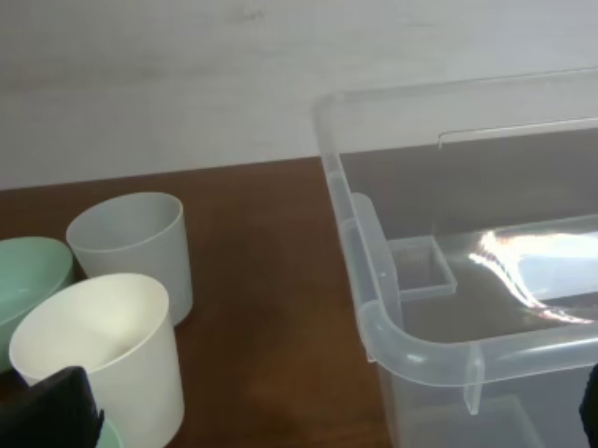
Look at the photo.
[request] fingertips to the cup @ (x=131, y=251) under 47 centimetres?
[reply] Yep.
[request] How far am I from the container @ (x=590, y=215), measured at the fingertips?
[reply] 16.5 inches.
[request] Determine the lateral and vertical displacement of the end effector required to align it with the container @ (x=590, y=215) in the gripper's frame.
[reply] Right 8.5 inches, then down 5.1 inches.
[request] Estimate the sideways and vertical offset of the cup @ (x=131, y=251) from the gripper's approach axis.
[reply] Left 5.3 inches, then down 3.6 inches.
